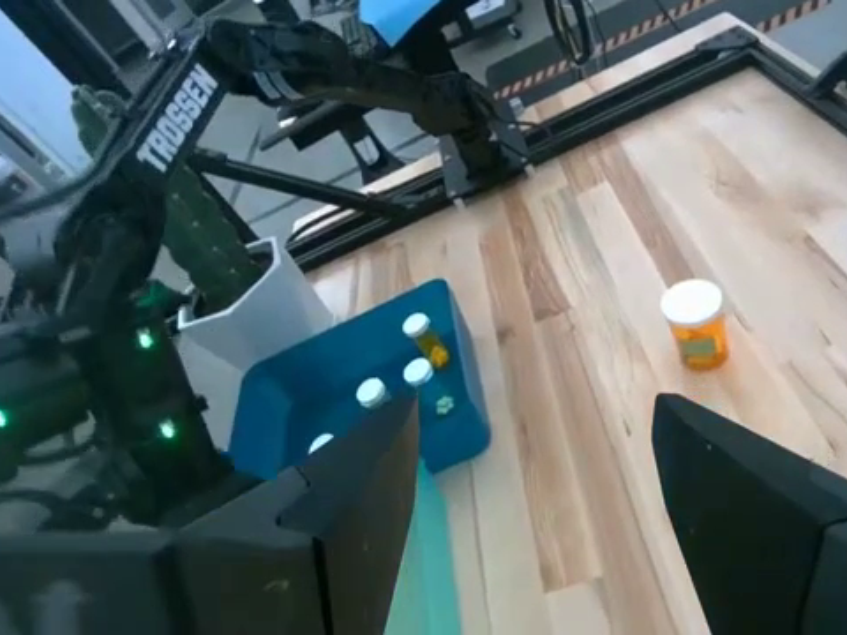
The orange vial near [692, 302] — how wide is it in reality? approx. 4.0 cm
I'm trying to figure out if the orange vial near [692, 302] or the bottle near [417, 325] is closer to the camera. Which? the orange vial
